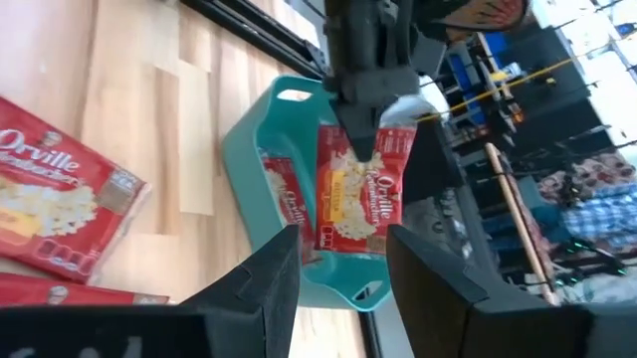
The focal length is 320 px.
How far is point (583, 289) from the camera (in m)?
2.354
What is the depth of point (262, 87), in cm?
52.6
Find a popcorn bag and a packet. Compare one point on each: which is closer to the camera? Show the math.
Popcorn bag: at (277, 164), depth ≈ 45.5 cm
Packet: at (72, 197), depth ≈ 26.3 cm
Depths: 26.3 < 45.5
Closer to the camera: packet
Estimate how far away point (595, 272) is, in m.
2.332
